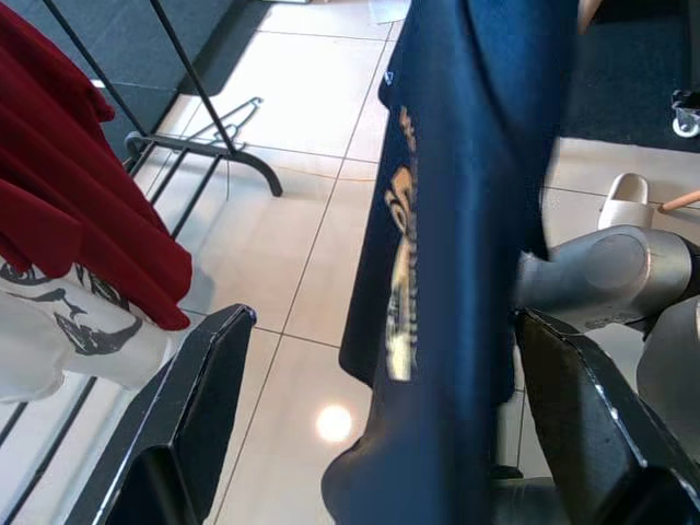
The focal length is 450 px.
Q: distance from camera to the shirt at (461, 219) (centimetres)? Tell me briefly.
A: Maybe 9.0cm.
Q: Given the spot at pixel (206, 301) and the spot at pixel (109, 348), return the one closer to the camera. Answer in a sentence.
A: The spot at pixel (109, 348) is nearer.
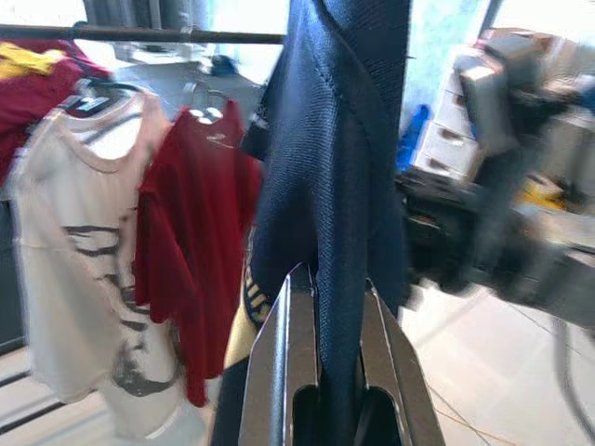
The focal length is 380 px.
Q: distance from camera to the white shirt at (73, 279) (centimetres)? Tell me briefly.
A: Maybe 51.3cm.
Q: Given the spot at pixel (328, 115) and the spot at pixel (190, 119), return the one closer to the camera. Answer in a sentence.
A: The spot at pixel (328, 115) is nearer.
